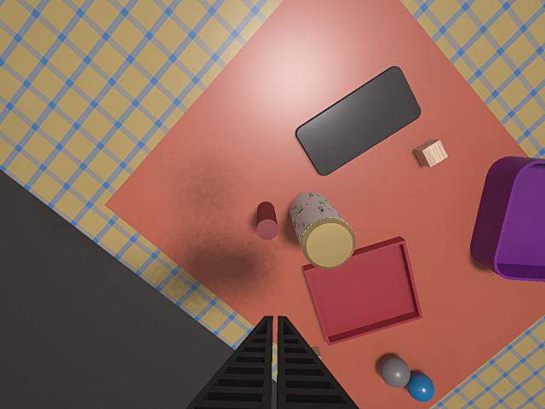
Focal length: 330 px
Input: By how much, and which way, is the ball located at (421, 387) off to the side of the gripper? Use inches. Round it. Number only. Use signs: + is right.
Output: 8
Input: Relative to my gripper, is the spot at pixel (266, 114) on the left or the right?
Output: left
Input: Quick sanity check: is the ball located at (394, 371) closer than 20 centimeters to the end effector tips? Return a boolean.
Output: False
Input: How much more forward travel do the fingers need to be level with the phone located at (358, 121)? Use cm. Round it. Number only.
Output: 28
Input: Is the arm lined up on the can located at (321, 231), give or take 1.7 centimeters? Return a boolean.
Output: False
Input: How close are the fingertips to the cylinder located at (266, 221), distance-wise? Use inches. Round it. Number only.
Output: 8
